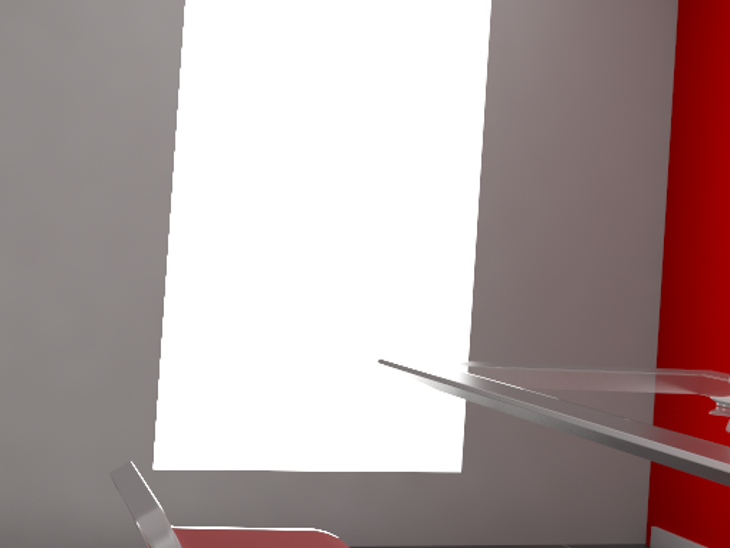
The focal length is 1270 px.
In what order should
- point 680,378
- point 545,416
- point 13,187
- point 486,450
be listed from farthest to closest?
point 486,450
point 13,187
point 680,378
point 545,416

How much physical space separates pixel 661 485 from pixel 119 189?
2.64 m

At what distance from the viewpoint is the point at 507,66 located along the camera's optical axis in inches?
211

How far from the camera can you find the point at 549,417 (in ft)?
6.63

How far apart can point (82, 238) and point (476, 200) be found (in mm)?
1654

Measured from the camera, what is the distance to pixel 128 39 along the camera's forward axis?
15.5 ft

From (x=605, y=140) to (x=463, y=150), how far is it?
2.01 ft

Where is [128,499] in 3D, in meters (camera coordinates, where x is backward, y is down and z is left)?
(-1.86, 0.33, 0.34)

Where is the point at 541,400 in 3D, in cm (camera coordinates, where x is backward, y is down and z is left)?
(-212, 20, -28)

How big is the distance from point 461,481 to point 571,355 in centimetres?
71

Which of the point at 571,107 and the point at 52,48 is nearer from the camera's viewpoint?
the point at 52,48

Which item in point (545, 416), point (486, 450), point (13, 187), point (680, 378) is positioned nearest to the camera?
point (545, 416)

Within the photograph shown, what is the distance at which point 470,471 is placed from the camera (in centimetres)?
538

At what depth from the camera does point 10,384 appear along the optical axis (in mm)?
4638

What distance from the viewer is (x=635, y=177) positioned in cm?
561

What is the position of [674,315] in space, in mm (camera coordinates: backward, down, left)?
(-5589, 171, -1307)

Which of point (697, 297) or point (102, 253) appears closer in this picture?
point (102, 253)

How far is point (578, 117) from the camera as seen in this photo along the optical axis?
18.0 feet

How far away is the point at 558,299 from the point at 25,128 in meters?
2.34

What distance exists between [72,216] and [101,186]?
0.52 feet

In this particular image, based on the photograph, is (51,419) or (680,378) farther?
(51,419)

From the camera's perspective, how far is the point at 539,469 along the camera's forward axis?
5502 mm

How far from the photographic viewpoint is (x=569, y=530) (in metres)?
5.57
